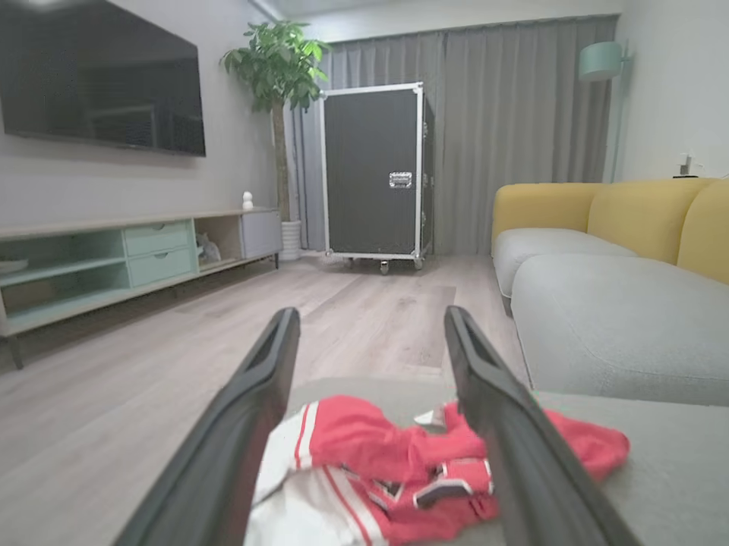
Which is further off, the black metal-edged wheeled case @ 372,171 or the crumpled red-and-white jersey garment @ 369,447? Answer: The black metal-edged wheeled case.
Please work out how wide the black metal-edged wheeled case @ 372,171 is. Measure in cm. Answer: ~69.4 cm.
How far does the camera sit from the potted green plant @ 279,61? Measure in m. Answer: ~2.836 m.
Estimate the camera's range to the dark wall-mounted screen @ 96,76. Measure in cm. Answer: ~173.9 cm.
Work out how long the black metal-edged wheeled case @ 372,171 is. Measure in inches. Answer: ~46.0 in.
